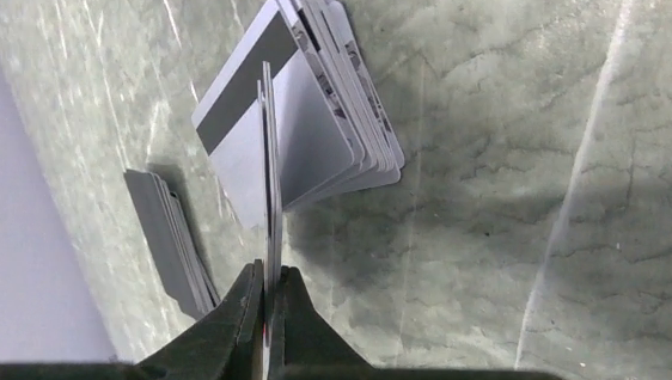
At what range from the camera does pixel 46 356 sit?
2.179 ft

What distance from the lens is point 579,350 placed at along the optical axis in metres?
0.127

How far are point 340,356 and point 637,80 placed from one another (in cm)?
7.3

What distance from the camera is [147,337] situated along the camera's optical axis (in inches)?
19.22

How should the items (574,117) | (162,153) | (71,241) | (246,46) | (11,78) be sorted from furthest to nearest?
(71,241) → (11,78) → (162,153) → (246,46) → (574,117)

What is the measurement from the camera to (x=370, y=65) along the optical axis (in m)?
0.147

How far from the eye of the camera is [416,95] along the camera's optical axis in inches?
5.44

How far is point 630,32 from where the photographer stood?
0.319 ft

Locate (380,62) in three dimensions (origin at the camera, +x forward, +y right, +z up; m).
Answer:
(0.143, 0.012, 0.034)

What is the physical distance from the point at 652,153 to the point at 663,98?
1.0 cm

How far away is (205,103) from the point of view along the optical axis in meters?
0.202

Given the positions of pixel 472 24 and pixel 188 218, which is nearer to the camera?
pixel 472 24

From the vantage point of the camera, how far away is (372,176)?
15.5cm

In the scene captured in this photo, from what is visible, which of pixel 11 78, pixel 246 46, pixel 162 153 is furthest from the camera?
pixel 11 78

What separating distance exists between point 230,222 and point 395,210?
0.386 ft

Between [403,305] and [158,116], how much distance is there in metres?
0.175

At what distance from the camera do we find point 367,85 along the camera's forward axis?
148 millimetres

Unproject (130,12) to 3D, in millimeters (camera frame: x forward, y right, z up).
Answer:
(258, -104, 90)

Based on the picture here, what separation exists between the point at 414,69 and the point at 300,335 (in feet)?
0.252

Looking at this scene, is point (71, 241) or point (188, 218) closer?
point (188, 218)

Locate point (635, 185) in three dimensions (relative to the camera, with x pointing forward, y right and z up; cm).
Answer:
(10.5, 5.8, 0.1)

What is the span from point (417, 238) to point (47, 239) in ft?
2.142

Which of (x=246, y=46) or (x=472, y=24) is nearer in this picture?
(x=472, y=24)
